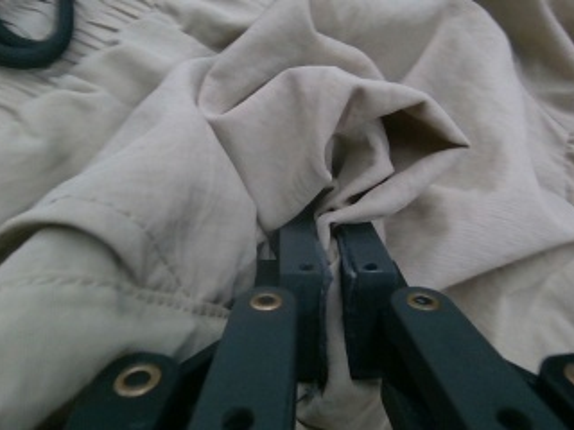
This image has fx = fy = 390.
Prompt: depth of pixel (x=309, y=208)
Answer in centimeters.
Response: 10.2

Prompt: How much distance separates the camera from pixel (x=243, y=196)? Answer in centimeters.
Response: 9.4

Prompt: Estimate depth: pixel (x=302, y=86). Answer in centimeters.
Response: 9.5

